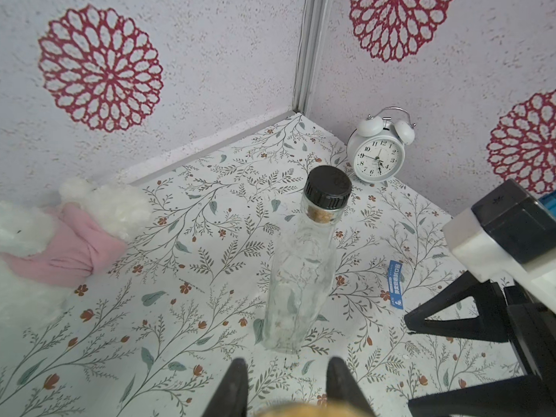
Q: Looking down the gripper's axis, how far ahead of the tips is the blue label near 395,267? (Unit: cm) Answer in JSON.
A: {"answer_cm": 30}
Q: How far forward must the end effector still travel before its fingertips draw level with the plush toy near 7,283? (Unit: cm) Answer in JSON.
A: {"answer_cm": 15}
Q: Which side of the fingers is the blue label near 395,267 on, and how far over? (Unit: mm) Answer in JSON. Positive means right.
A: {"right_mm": 176}
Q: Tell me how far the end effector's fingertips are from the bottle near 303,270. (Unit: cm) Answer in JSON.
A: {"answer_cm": 12}
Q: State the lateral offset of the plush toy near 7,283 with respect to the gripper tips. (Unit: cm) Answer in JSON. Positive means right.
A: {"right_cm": -30}
